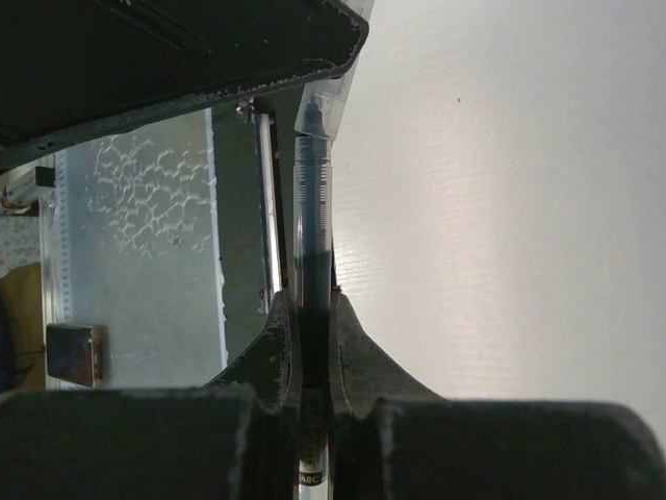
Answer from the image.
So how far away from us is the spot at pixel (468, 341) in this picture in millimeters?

The range from the camera to the spot at pixel (468, 341) is 255 millimeters.

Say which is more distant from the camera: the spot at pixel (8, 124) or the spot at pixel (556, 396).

Comparing how far the spot at pixel (8, 124) and the spot at pixel (556, 396) are from the camera, the farther is the spot at pixel (556, 396).

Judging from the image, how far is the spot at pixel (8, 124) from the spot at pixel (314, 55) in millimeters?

Going straight from the spot at pixel (8, 124) to the spot at pixel (314, 55) covers 62 millimeters.

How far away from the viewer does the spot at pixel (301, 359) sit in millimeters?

The estimated depth of the spot at pixel (301, 359) from the camera is 89 millimeters.

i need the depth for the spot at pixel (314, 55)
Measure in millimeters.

Relative to the camera, the spot at pixel (314, 55) sits at a depth of 98 millimeters.

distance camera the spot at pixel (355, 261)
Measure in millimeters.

The distance between the lens and the spot at pixel (355, 261) is 305 millimeters.

